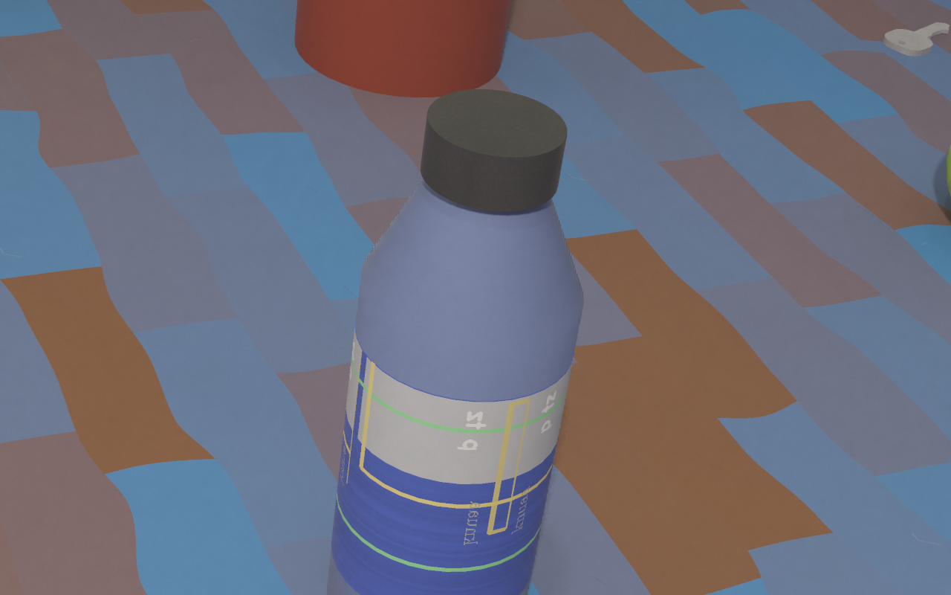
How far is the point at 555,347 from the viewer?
1.264 feet

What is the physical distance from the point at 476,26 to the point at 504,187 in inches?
12.37

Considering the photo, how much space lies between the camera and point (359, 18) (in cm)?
65.9

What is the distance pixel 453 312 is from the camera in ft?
1.229

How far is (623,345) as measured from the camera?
553mm

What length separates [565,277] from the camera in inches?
15.20

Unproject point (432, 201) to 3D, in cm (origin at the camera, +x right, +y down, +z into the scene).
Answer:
(-0.9, -2.0, 37.6)

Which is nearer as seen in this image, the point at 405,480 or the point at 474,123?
the point at 474,123

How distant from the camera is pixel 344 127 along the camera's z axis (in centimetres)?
64.8

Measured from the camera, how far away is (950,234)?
0.639m

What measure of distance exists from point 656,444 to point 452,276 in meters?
0.157

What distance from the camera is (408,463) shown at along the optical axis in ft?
1.296

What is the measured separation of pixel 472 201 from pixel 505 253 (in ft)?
0.046

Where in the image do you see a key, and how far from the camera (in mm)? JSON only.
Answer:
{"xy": [914, 39], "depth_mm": 775}

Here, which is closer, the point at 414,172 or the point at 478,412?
the point at 478,412

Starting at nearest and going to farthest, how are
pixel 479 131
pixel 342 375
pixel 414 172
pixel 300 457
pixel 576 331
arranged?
pixel 479 131
pixel 576 331
pixel 300 457
pixel 342 375
pixel 414 172

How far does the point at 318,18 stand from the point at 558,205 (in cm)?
12.7

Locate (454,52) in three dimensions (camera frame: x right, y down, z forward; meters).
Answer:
(-0.008, -0.093, 0.669)
